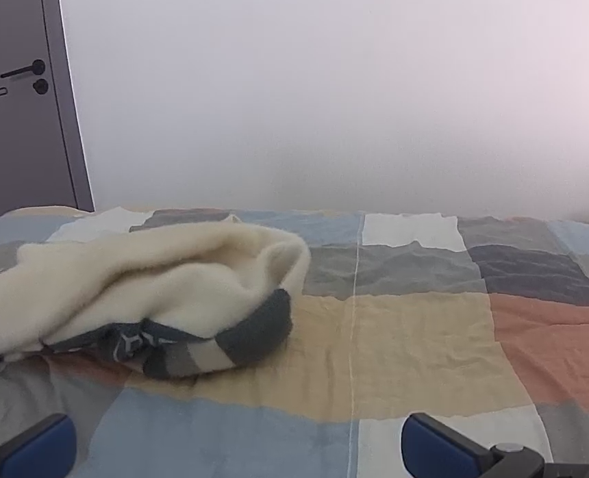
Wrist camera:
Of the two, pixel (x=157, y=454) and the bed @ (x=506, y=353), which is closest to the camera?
Pixel (x=157, y=454)
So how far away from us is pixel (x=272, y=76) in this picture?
About 1339 mm
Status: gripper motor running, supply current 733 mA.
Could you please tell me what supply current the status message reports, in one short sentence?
The reported supply current is 733 mA.
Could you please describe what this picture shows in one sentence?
A crumpled, fluffy cream garment with dark grey parts lies on a multicoloured patchwork-patterned bed cover, with a plain pale wall and part of a grey door behind it and two gripper fingers at the bottom edge.
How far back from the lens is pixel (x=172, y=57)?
About 1361 mm
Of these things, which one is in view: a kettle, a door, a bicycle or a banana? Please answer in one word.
Door
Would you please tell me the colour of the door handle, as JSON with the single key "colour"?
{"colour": "black"}
